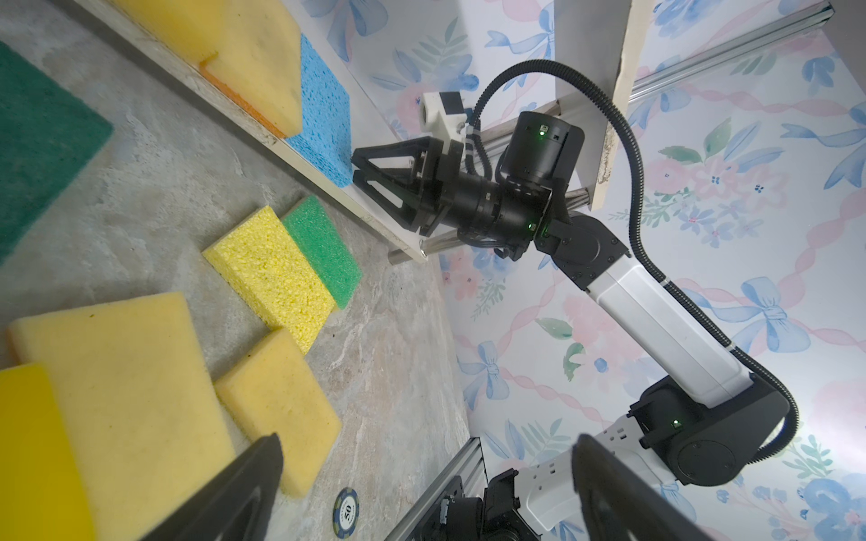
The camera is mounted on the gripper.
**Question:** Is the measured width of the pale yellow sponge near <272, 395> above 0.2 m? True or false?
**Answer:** False

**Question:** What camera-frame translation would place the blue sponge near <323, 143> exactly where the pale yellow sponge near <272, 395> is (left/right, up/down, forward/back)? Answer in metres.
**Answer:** 0.028 left, 0.210 down, 0.041 back

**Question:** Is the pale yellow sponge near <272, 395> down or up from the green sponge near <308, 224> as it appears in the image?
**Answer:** down

